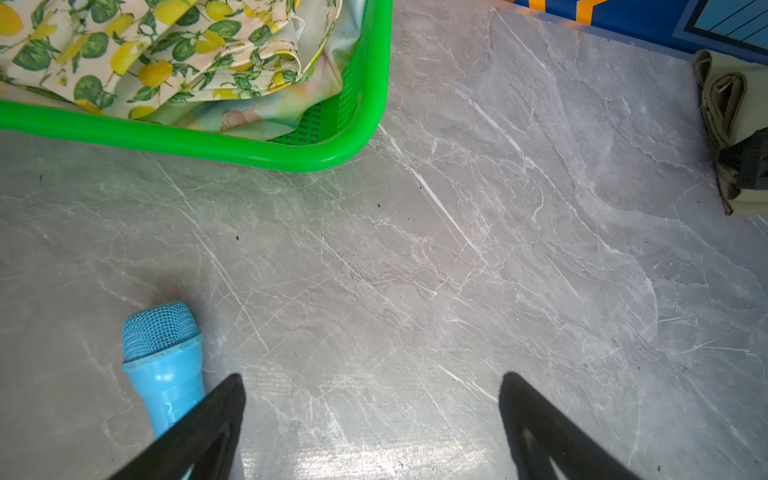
Hey, is the hand aimed at the green basket near (x=337, y=144) to within about 30 mm? True or false? -> false
Where's the light-blue toy microphone near (x=161, y=335) relative to the claw, left or right? -> left
would 150 mm of forward travel leave the gripper short of the light-blue toy microphone near (x=161, y=335)
True or false? -> false
How far should the end effector advance along its axis to be level with the green basket near (x=337, y=144)? I need it in millimeters. -> 126
